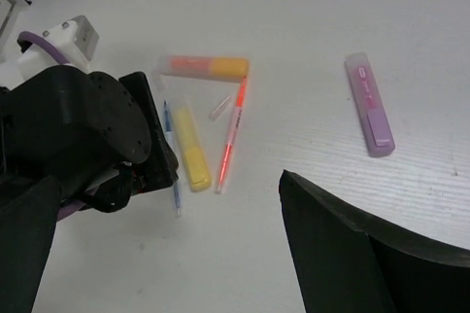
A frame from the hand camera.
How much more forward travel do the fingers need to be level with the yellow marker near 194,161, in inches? ~6.7 in
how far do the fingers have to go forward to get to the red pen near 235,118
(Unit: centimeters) ~21.9 cm
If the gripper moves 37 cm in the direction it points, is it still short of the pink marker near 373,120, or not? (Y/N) N
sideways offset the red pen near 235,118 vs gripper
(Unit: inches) 2.7 in right
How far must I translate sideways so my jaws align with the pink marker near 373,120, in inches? 7.9 in right
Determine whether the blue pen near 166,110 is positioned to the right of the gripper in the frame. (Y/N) N
